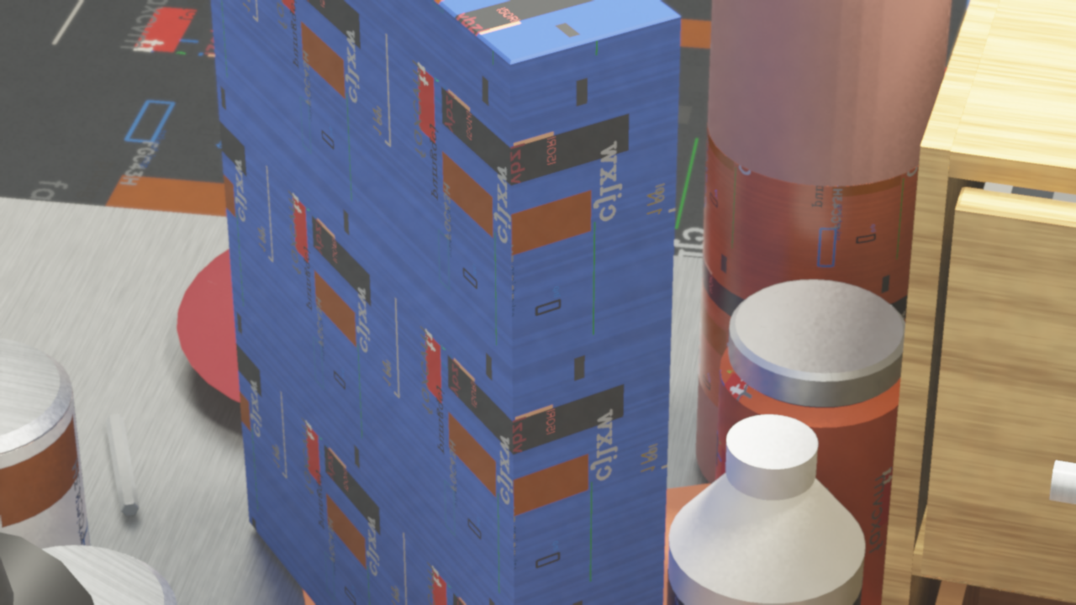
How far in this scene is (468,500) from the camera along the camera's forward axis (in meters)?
0.914

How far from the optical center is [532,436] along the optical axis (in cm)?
87.2

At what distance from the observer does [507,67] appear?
79.8 centimetres

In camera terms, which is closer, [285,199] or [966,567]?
[966,567]

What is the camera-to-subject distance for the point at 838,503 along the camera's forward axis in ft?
3.143

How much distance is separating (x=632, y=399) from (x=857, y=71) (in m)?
0.188

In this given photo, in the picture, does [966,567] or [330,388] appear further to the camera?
[330,388]

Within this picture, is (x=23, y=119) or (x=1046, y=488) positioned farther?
(x=23, y=119)

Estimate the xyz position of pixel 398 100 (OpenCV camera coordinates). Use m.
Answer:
(-0.043, -0.063, 0.873)

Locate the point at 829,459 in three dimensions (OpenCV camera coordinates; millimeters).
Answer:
(104, 56, 1005)

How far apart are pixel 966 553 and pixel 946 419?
0.159 ft

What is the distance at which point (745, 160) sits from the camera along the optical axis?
1.047 m

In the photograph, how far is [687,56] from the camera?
274.7 centimetres

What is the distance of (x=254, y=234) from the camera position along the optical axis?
3.349 ft

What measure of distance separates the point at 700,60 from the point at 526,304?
6.295 ft

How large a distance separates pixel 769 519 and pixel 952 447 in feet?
0.397

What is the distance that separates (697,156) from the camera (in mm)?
2588

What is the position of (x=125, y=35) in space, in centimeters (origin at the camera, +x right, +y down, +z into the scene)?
(-40.7, -26.3, 278.4)

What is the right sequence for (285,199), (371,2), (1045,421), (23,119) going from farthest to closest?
(23,119)
(285,199)
(371,2)
(1045,421)

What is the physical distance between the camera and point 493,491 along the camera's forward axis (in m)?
0.894

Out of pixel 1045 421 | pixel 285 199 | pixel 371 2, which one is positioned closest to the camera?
pixel 1045 421

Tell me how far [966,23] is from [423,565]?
270 mm

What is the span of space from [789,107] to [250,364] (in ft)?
0.739
